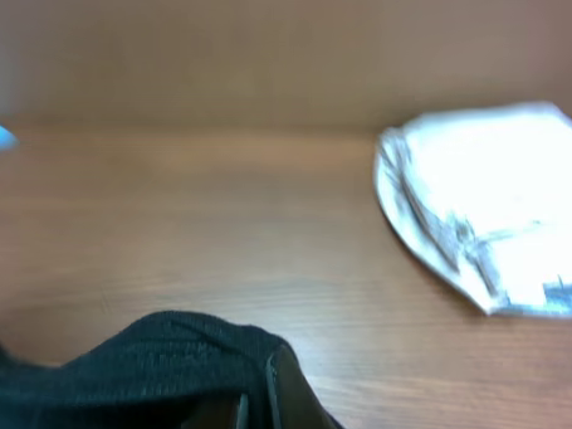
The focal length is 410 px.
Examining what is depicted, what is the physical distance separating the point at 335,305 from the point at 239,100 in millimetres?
323

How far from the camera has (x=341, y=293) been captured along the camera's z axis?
53.7 centimetres

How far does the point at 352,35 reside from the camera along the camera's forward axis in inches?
20.08

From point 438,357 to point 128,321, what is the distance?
384mm

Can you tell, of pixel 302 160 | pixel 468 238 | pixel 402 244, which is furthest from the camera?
pixel 302 160

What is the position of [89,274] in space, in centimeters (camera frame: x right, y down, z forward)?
(-26.5, 8.1, 53.1)

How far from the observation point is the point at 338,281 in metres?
0.547

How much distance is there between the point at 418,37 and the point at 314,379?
0.434 metres

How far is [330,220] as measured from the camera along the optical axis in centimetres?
59.3

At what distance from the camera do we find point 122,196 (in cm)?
59.6

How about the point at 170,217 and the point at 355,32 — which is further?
the point at 170,217

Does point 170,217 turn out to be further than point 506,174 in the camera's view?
Yes

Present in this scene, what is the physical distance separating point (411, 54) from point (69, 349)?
1.872 feet

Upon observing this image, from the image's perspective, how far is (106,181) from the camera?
0.610 metres

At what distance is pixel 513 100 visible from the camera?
62.5 centimetres

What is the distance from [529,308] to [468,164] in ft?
0.654

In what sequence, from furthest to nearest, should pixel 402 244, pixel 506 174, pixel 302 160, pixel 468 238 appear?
pixel 302 160, pixel 402 244, pixel 506 174, pixel 468 238

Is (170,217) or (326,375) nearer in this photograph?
(326,375)

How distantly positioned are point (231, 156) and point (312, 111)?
0.143 m

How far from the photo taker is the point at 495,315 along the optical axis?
53.4 cm

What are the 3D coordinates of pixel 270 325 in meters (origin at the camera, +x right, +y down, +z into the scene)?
(-0.020, 0.139, 0.511)

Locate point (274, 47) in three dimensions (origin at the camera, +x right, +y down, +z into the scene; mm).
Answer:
(-15, -213, 520)

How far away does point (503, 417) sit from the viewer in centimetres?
47.2
